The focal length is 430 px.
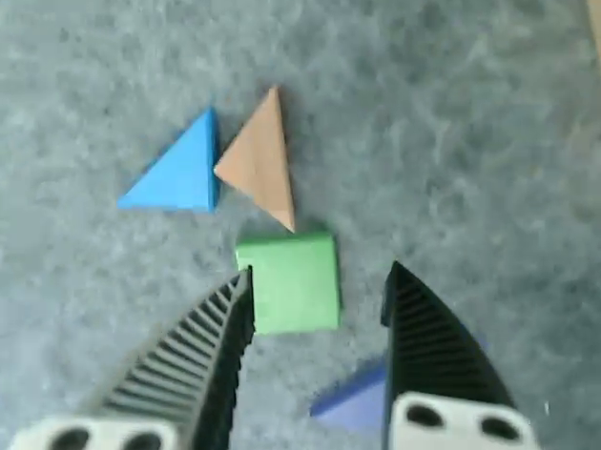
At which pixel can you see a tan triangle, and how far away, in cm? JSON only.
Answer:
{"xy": [262, 164], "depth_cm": 14.4}

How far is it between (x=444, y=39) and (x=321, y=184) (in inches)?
2.39

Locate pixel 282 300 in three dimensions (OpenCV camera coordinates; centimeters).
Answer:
(-0.6, 2.8, 15.8)

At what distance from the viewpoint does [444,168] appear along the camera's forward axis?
149 mm

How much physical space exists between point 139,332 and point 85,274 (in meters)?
0.03

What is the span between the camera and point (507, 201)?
150mm

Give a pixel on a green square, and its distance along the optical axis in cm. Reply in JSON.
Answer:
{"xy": [291, 282], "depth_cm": 15.6}

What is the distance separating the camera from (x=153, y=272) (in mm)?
166

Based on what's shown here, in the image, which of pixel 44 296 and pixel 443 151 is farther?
pixel 44 296

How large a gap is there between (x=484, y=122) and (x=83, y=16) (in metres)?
0.14

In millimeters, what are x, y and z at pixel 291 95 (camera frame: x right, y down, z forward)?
(-3, -44, 146)

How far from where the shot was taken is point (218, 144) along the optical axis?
0.15 m

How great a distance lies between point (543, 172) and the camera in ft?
0.48

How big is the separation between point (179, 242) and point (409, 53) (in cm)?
10.4

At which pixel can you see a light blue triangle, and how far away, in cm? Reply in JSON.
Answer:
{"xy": [176, 173], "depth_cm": 14.8}

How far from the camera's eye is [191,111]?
149 mm

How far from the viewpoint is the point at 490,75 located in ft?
0.46

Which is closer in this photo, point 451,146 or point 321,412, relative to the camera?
point 451,146

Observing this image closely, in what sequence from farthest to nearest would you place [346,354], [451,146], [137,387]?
[346,354] → [451,146] → [137,387]

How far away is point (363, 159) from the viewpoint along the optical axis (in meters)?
0.15
